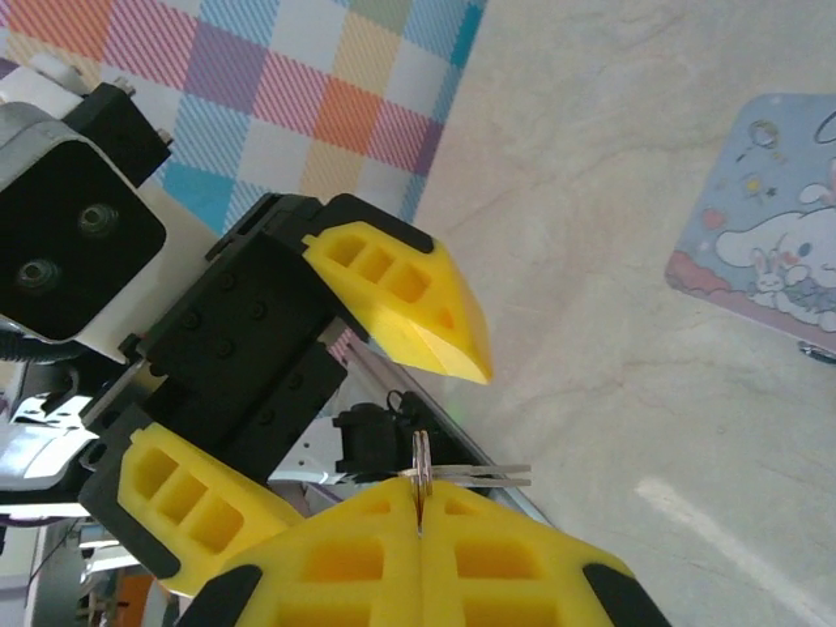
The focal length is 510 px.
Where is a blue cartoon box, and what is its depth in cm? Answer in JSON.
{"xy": [771, 222], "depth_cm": 29.7}
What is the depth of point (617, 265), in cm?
46.9
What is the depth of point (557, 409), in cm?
50.2
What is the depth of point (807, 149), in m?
0.286
